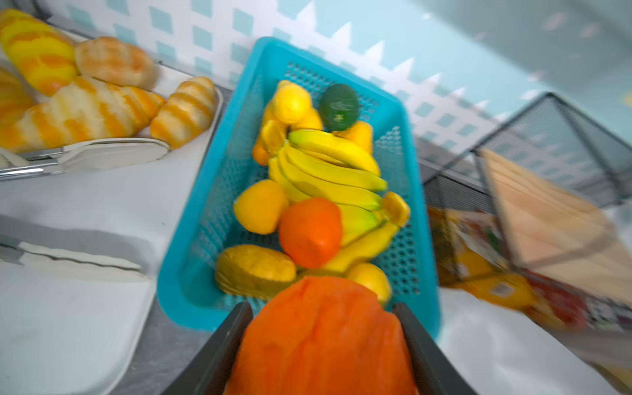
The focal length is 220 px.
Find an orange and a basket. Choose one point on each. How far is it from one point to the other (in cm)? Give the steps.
Orange: at (310, 224), depth: about 23.2 cm
Basket: at (209, 231), depth: about 21.3 cm
Offset across the image: about 9.7 cm
Depth offset = 23.2 - 21.3 = 1.9 cm
Distance = sqrt(offset across the image^2 + depth offset^2) = sqrt(9.7^2 + 1.9^2) = 9.9 cm
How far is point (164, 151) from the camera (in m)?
0.283
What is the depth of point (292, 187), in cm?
31.0
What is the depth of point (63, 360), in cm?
18.8
